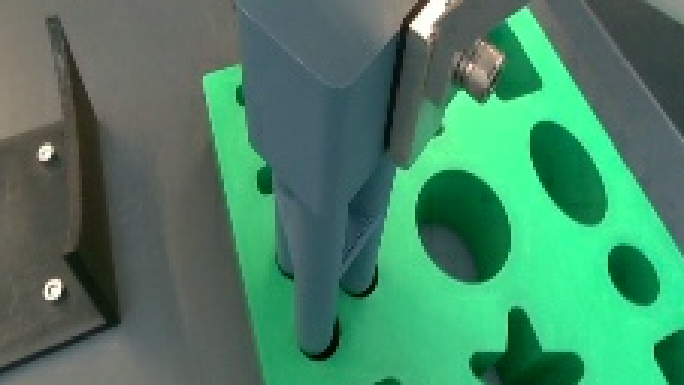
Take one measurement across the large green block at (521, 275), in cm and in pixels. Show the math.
Real size ≈ 22.6 cm
Edge pixels: (256, 331), (674, 244)
Apparent size = √((674 − 256)² + (331 − 244)²) = 427 px
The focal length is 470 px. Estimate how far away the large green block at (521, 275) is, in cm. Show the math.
Distance from the camera = focal length × real size ÷ apparent size = 470 × 22.6 ÷ 427 = 24.9 cm
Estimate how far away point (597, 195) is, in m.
0.272
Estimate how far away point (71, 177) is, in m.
0.243
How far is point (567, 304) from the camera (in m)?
0.236
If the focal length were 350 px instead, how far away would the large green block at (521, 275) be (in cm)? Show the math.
Distance from the camera = focal length × real size ÷ apparent size = 350 × 22.6 ÷ 427 = 18.5 cm
